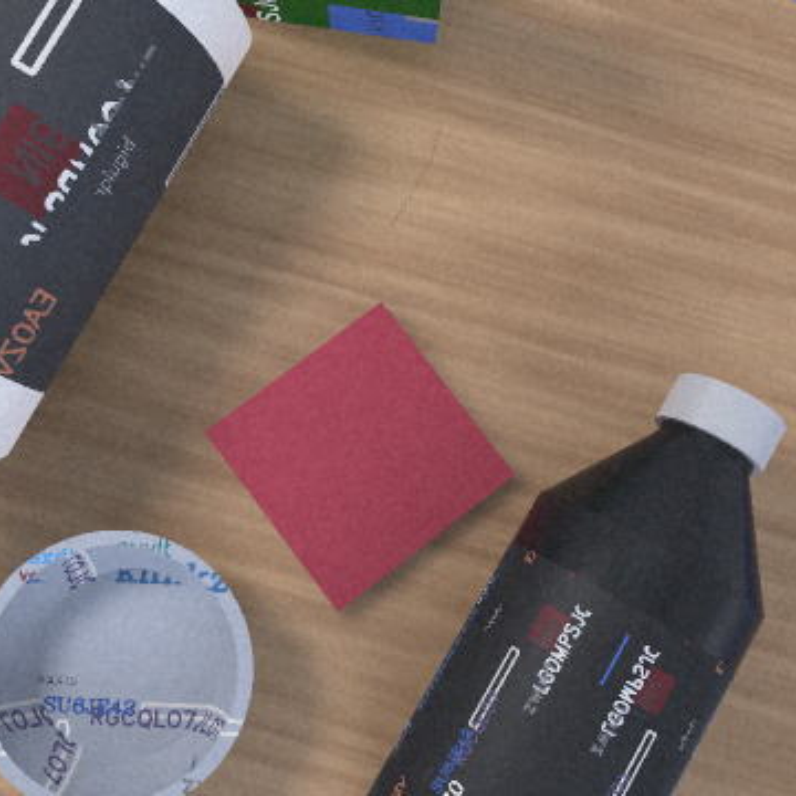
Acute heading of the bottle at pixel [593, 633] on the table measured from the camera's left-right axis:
59 deg
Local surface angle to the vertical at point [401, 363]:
90 deg
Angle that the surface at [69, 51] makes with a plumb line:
68 deg
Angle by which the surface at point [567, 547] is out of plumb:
43 deg
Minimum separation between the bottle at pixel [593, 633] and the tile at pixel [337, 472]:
1.4 centimeters
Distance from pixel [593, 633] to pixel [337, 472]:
9.1 centimeters
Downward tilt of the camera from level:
83 deg
